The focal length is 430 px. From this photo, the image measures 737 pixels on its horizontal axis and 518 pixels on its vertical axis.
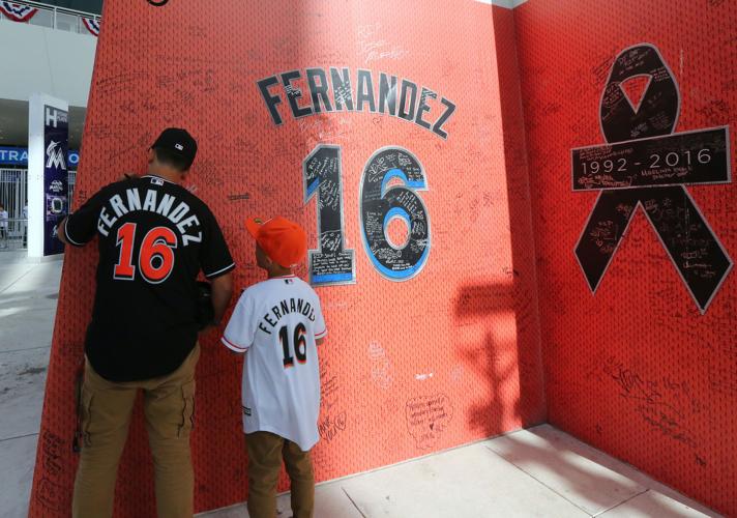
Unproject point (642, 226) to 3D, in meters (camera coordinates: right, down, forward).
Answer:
(1.60, -0.19, 2.50)

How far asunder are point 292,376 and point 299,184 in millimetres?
1136

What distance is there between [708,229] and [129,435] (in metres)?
3.11

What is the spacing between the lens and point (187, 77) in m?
2.26

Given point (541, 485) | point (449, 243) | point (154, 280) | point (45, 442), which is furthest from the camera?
point (449, 243)

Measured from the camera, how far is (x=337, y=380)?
2.51m

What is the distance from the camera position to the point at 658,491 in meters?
2.36

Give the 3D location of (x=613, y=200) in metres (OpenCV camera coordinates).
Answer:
(1.51, -0.36, 2.63)

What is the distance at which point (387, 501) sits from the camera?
2.29 m

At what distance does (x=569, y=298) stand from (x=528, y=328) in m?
0.38

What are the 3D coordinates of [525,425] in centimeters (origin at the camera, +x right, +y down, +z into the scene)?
(115, 121, 311)

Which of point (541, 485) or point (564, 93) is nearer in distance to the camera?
point (541, 485)

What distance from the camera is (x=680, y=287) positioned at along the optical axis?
234 centimetres

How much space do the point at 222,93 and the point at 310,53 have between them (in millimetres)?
592

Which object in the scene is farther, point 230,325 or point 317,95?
point 317,95

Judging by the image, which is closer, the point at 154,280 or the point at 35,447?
the point at 154,280

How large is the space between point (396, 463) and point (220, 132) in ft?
7.29

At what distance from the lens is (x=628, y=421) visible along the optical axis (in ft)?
8.55

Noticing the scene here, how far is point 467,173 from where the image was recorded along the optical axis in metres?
2.97

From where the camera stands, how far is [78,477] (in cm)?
172

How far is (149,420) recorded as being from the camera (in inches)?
70.6

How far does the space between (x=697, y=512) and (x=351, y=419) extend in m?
1.86

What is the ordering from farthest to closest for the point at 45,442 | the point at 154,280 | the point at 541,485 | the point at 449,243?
the point at 449,243, the point at 541,485, the point at 45,442, the point at 154,280
